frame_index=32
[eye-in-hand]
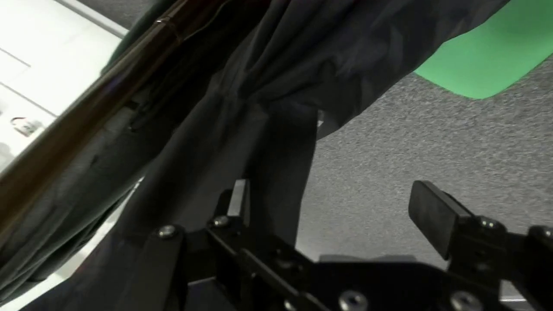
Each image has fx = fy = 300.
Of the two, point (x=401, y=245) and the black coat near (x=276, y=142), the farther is point (x=401, y=245).
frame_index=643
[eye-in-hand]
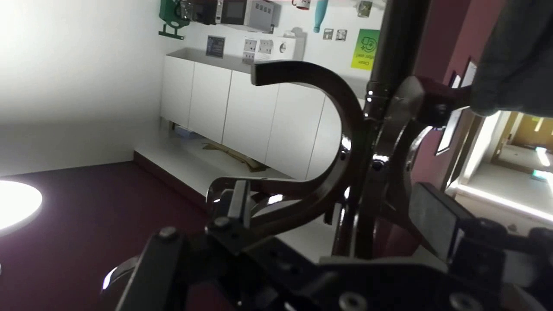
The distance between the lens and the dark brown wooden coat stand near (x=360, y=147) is 0.29 m.
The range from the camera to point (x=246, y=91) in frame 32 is 0.29 m.
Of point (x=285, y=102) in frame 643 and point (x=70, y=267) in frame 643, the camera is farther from point (x=285, y=102) in frame 643.
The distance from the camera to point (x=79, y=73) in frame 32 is 1.90 m.
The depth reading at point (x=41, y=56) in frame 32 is 1.90 m.
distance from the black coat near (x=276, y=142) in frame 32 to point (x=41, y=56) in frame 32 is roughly 2.28 m
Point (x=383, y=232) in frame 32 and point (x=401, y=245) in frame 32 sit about 0.22 m from each other.
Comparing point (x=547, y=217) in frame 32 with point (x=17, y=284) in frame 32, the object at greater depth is point (x=547, y=217) in frame 32.
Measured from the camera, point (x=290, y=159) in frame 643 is 2.44 m away.
